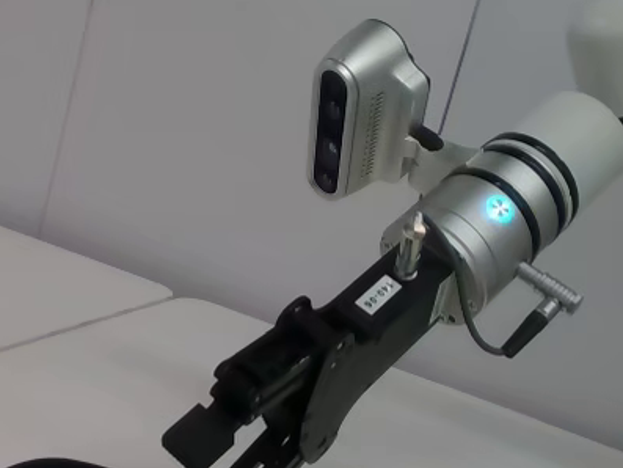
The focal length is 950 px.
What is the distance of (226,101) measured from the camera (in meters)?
0.888

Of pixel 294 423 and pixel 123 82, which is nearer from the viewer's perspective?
pixel 294 423

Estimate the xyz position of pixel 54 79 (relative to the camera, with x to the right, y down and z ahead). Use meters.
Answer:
(-0.251, -0.151, 0.938)

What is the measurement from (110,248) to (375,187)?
27.4 cm

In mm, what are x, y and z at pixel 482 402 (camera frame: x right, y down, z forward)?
(146, 145, 821)

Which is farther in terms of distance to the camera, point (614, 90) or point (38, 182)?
point (38, 182)

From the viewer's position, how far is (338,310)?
408 mm

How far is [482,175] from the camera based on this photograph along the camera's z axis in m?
0.463

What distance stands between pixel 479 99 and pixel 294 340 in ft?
1.559

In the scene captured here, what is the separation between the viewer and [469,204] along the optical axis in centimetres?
44.8

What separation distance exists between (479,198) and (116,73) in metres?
0.556

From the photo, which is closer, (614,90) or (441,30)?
(614,90)

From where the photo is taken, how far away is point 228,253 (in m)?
0.903

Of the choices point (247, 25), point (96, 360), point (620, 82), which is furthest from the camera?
point (247, 25)

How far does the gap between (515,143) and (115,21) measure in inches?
21.52

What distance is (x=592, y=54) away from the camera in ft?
1.728

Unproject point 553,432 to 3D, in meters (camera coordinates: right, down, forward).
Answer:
(0.199, 0.164, 0.793)

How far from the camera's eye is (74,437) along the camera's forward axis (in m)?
0.553

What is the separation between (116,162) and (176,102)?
0.086 m

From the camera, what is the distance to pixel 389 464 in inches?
24.92

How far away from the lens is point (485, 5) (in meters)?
0.805

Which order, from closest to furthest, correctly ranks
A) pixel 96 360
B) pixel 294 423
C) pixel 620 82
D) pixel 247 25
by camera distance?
pixel 294 423 < pixel 620 82 < pixel 96 360 < pixel 247 25

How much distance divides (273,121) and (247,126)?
2.7 cm
